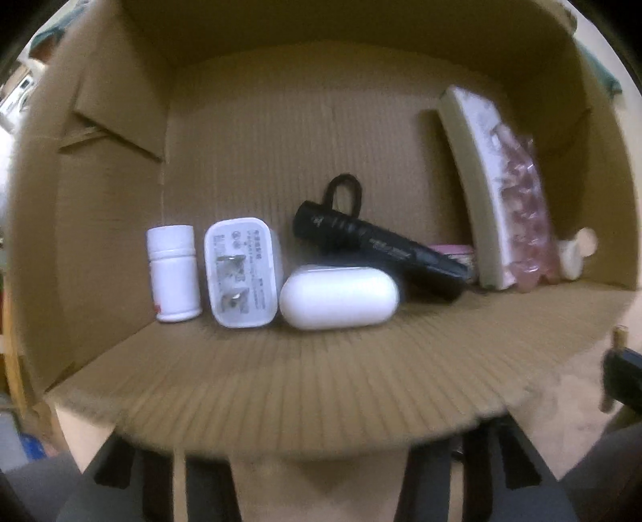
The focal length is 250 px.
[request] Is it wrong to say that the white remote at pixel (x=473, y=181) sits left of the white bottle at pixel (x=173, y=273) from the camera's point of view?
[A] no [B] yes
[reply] B
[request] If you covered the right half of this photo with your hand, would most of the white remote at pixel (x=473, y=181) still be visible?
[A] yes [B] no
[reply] B
